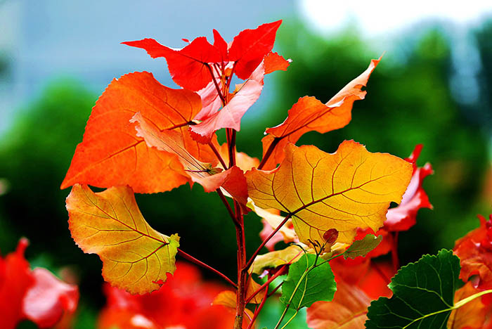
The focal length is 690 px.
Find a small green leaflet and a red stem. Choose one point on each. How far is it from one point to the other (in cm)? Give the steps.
Small green leaflet: at (308, 282), depth ≈ 31.1 cm
Red stem: at (204, 266), depth ≈ 31.8 cm
Gap in the image plane ≈ 4.7 cm
Depth gap = 31.8 − 31.1 = 0.7 cm
Distance = √(gap in the image plane² + depth gap²) = √(4.7² + 0.7²) = 4.8 cm
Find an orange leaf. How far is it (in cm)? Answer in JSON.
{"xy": [332, 190], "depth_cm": 29.7}
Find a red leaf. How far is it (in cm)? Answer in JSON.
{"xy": [123, 143], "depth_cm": 33.4}
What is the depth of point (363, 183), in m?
0.292
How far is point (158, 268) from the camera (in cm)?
31.0
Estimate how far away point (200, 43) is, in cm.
32.0
